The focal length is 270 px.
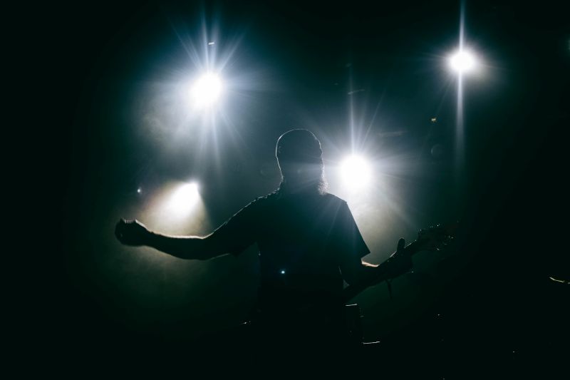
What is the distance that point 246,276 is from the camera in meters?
5.39

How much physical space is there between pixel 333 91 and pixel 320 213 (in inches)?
137

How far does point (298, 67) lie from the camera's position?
4.38 metres

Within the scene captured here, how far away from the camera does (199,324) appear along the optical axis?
199 inches

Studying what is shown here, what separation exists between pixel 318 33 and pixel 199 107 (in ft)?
7.53

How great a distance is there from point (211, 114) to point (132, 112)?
1.25m

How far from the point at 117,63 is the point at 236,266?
391cm

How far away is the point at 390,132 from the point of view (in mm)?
5293

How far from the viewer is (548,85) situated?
4047mm

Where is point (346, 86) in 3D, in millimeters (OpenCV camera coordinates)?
(1057, -1772, 4656)

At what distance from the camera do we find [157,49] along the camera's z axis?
3.83m

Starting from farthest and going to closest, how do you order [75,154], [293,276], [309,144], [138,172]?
[138,172], [75,154], [309,144], [293,276]

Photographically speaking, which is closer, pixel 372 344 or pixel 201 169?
pixel 372 344

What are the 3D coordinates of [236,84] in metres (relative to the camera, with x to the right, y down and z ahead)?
(-0.81, -1.76, 4.52)

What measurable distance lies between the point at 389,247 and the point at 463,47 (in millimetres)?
3709

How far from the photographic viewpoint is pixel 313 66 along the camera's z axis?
4375mm

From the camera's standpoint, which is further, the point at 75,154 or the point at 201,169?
the point at 201,169

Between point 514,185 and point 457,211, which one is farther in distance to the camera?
point 457,211

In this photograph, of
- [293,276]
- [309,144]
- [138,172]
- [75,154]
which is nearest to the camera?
[293,276]

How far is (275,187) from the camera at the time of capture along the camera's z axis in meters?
5.57

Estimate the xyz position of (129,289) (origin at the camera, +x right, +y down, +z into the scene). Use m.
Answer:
(-2.73, 1.75, 4.75)

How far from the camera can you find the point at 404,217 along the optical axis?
5562 mm

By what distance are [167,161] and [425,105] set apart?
482cm
